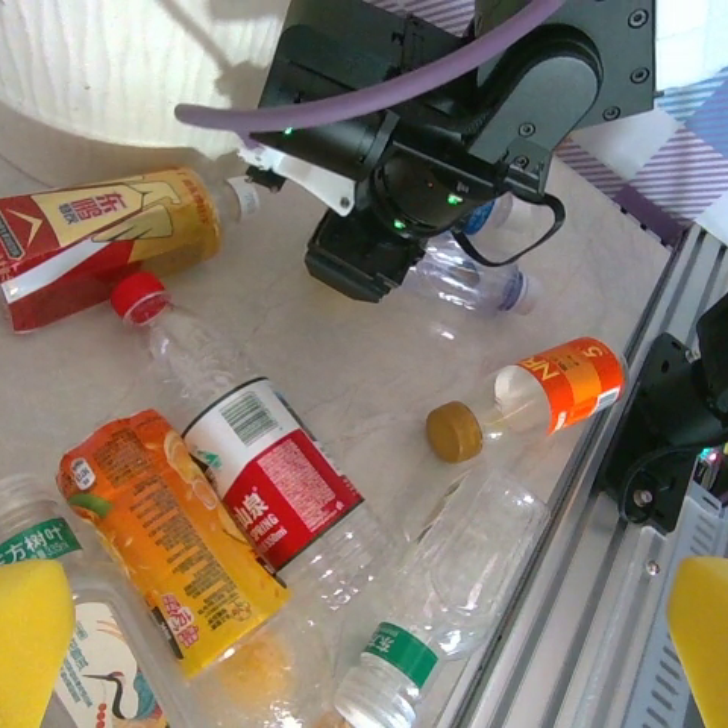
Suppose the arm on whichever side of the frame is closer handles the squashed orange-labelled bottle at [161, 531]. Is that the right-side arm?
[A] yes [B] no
[B]
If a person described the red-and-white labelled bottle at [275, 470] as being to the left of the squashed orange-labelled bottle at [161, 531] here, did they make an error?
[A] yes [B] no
[A]
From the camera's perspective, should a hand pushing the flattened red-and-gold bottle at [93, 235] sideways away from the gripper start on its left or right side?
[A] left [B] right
[B]
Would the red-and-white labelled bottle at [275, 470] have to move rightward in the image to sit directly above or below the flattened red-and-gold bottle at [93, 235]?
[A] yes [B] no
[B]
